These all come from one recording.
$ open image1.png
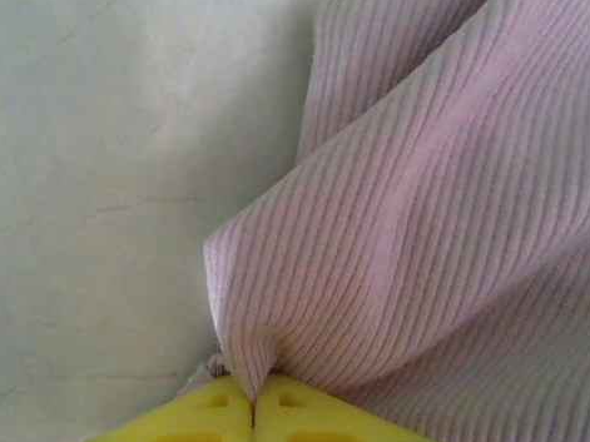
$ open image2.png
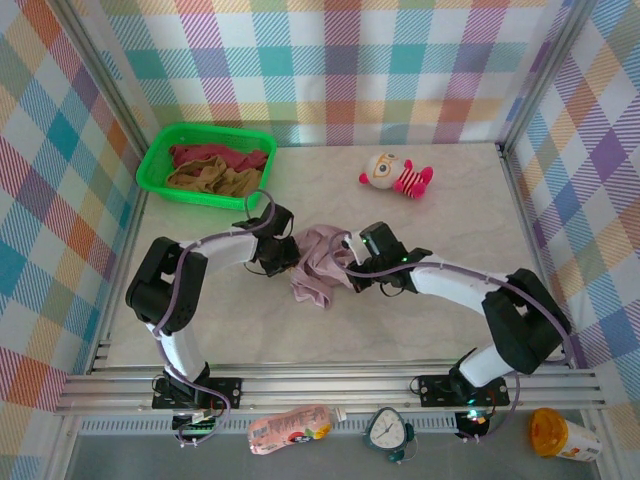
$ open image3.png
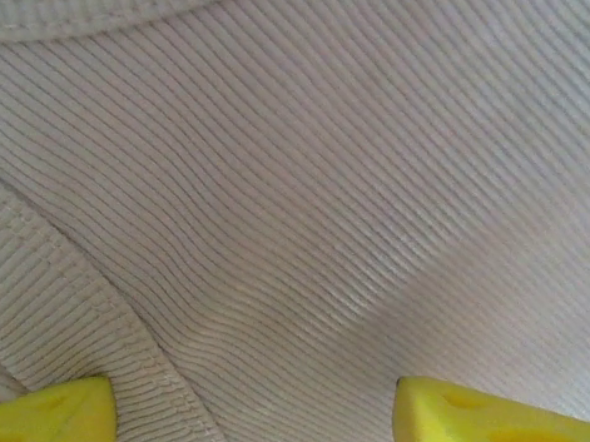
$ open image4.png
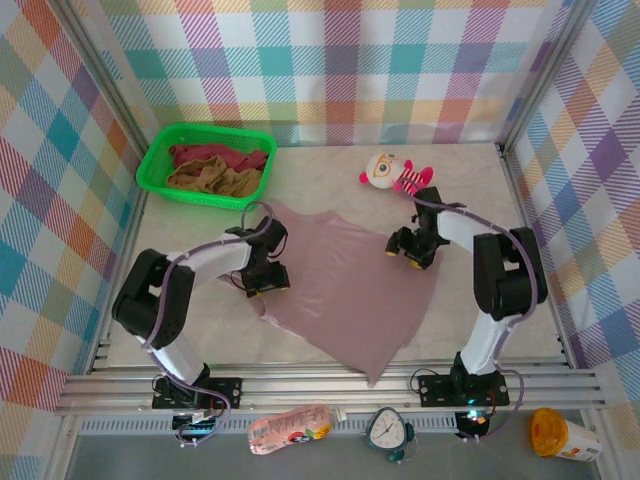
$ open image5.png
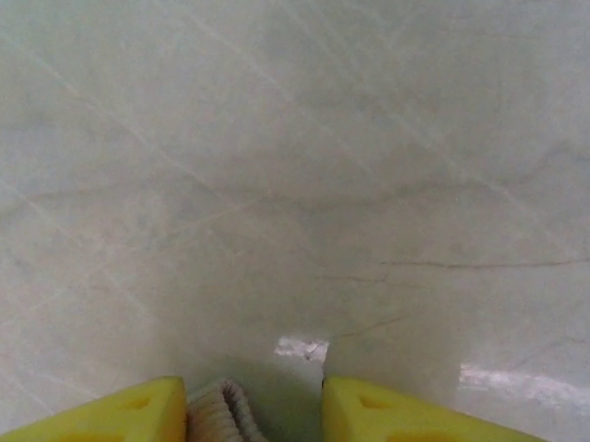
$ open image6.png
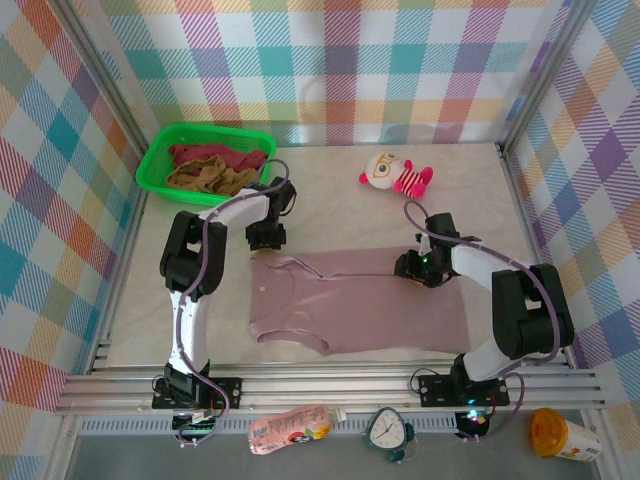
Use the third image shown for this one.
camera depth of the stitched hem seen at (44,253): 7.5 cm
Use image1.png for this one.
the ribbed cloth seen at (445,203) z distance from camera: 8.6 cm
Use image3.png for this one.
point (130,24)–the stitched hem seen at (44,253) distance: 3.8 cm
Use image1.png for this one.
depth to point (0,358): 7.6 cm
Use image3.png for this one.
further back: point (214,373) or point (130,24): point (214,373)
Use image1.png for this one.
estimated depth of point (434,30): 8.4 cm
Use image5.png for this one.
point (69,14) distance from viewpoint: 7.4 cm
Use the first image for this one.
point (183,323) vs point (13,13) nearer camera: point (13,13)
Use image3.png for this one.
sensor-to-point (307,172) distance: 8.1 cm
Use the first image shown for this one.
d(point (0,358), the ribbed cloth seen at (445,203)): 7.8 cm
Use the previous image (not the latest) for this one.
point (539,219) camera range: 7.9 cm
